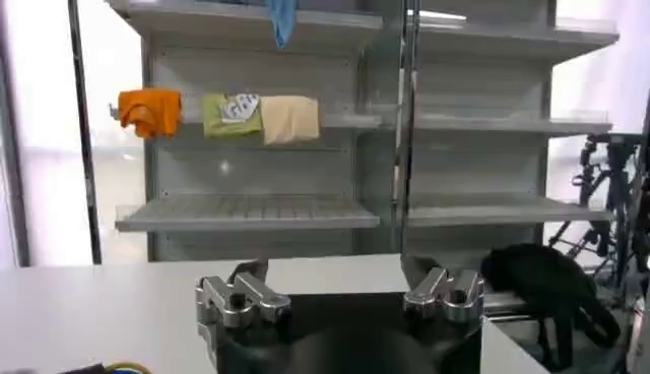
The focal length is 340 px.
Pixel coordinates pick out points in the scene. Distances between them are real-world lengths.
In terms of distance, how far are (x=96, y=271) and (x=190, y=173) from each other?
95.1cm

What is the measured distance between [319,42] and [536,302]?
4.329 feet

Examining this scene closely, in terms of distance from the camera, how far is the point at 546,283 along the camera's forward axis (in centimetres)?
122.3

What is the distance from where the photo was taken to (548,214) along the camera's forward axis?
1.397 meters

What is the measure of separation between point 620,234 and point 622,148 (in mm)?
396

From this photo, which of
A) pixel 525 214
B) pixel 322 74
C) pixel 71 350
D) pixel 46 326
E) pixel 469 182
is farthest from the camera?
pixel 469 182

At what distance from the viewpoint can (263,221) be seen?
1170 mm

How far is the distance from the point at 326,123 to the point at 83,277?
831 millimetres

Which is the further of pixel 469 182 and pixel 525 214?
pixel 469 182

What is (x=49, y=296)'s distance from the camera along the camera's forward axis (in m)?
0.492

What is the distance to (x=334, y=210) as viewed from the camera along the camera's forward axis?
51.96 inches

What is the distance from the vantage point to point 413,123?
43.43 inches

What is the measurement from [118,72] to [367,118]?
1.222 m

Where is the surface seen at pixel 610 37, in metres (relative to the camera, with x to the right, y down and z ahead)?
(1.177, -0.650, 1.390)

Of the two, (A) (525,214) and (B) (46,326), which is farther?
(A) (525,214)

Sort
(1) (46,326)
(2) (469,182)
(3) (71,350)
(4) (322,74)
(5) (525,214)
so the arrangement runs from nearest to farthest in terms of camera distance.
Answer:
(3) (71,350) < (1) (46,326) < (5) (525,214) < (4) (322,74) < (2) (469,182)

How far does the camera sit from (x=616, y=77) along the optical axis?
6.400 ft

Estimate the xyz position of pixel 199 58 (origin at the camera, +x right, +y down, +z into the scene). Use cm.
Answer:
(-55.6, -57.8, 143.7)

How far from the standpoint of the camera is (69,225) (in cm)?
166.8

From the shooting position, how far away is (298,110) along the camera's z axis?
114.1 cm

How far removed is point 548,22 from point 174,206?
1953 mm

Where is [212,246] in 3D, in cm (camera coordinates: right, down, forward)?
(-52.6, 24.0, 152.1)

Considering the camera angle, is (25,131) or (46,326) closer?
(46,326)
